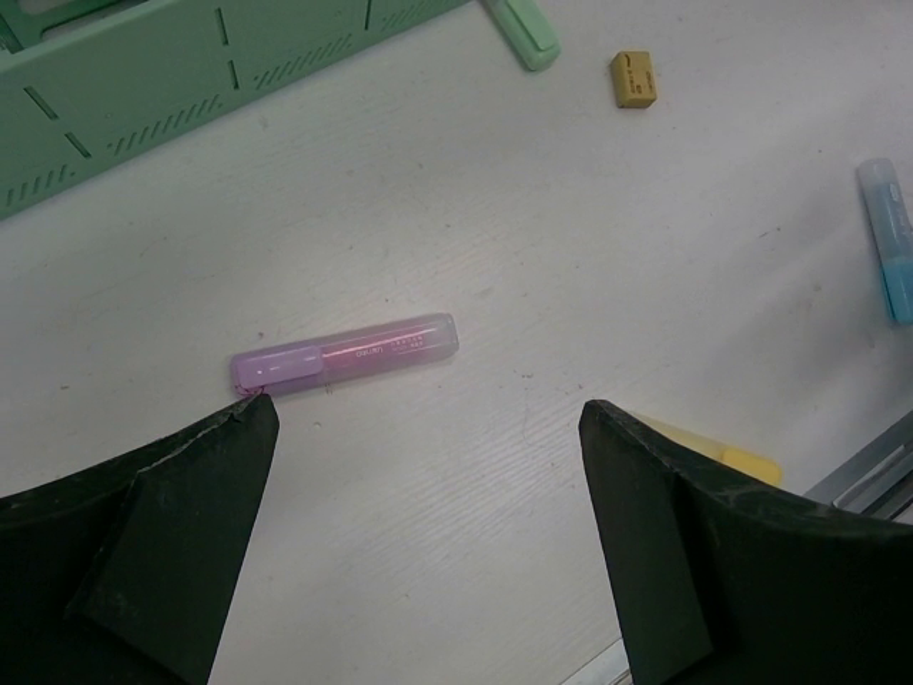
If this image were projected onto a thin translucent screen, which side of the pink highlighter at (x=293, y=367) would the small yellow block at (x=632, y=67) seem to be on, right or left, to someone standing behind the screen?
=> left
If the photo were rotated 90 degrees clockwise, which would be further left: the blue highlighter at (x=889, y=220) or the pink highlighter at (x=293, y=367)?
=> the pink highlighter
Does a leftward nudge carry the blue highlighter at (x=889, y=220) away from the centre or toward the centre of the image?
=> toward the centre
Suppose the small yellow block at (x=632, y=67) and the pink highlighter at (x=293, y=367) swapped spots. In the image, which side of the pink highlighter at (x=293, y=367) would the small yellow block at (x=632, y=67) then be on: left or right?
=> left
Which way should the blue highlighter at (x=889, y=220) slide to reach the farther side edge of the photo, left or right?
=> left
